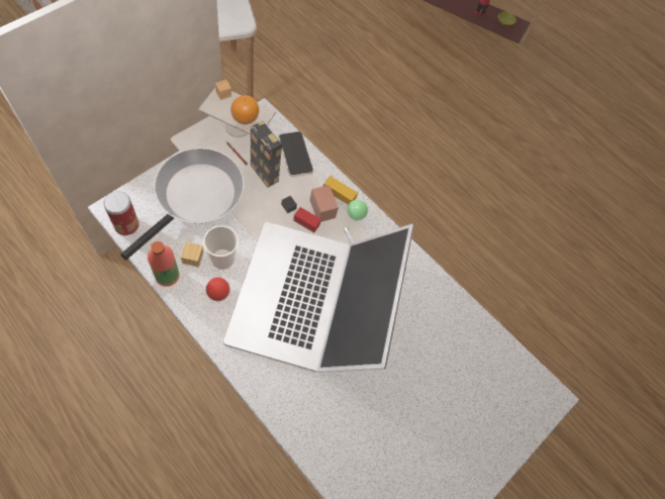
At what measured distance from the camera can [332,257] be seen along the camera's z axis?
4.667 ft

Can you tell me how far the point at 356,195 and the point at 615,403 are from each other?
136.3 cm

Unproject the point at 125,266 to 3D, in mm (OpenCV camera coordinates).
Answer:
(-816, 68, 2065)

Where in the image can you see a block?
(340, 190)

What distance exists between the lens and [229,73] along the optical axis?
2.565m

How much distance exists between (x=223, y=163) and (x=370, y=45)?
1584 mm

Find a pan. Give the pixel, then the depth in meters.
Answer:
(194,190), 1.465 meters

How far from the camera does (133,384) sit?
73.90 inches

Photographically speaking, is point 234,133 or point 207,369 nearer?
point 234,133

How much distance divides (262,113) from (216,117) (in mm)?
132

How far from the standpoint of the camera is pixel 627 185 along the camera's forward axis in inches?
101.53

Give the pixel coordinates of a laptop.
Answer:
[321, 299]

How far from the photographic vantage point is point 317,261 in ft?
4.631

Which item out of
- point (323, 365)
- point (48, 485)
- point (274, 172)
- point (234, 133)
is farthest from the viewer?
point (48, 485)

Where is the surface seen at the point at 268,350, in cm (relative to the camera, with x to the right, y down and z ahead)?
(-15.4, 24.5, 129.1)

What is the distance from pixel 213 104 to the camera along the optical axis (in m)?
1.511

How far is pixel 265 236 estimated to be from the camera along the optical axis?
142.5cm

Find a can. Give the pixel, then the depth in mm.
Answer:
[121, 213], 1282 mm

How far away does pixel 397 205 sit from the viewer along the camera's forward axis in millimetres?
2363

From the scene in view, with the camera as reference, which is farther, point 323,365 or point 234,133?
point 234,133

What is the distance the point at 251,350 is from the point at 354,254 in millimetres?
360
